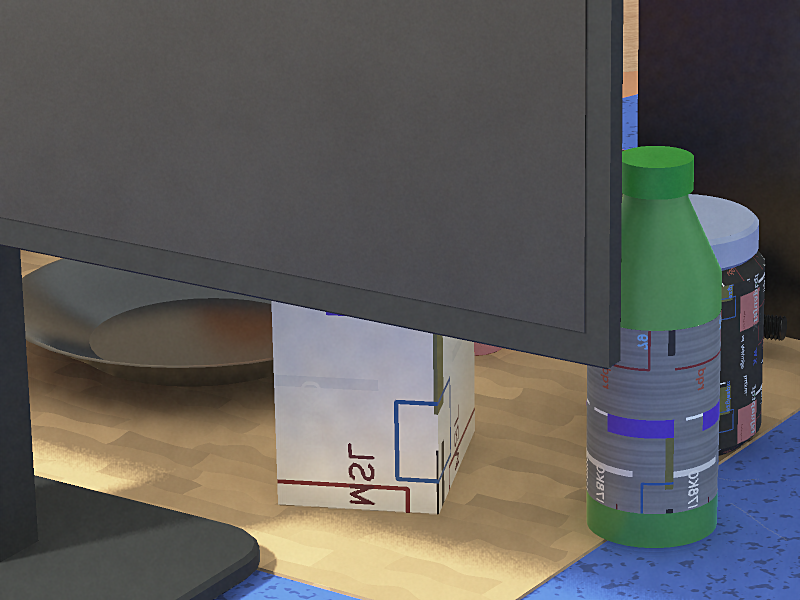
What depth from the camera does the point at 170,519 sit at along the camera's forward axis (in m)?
1.233

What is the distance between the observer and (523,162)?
0.992m

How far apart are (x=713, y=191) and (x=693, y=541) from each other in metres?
0.274

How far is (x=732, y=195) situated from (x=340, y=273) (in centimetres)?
44.1

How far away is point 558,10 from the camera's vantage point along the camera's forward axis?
0.968 meters

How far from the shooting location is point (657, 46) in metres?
1.451

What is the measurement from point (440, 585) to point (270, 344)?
275 mm

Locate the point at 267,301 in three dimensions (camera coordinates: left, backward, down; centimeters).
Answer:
(6.6, -149.6, 0.1)

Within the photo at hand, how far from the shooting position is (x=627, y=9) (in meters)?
4.486

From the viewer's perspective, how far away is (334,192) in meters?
1.038

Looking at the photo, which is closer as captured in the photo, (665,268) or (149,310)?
(665,268)

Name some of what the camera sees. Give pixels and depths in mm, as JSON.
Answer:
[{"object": "bottle", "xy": [658, 368], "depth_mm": 1196}]

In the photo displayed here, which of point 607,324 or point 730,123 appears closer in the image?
point 607,324

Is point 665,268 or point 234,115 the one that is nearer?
point 234,115

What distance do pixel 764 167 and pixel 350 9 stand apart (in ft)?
1.513

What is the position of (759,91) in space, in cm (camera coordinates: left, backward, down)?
(-16.9, -142.1, -9.8)

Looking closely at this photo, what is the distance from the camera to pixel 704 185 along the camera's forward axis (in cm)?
145.6

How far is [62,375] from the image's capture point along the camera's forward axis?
1.417 m
